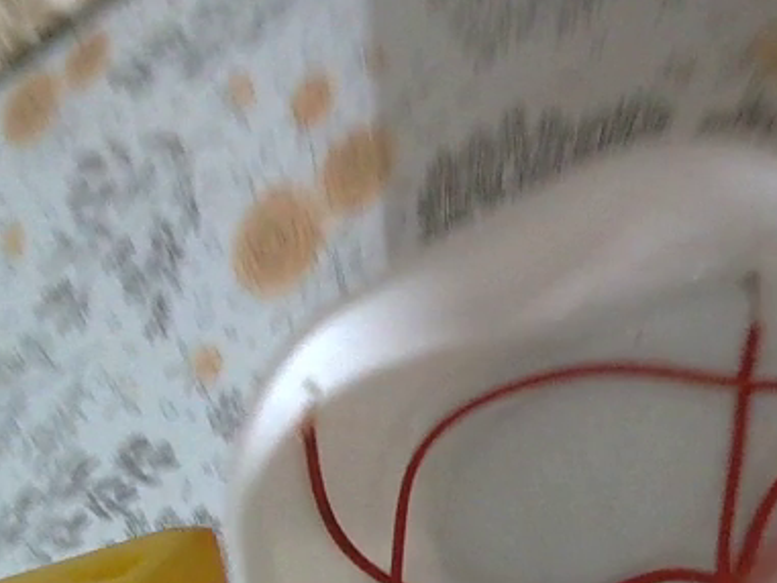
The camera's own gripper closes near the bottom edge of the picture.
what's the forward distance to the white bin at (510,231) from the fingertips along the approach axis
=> around 9.5cm
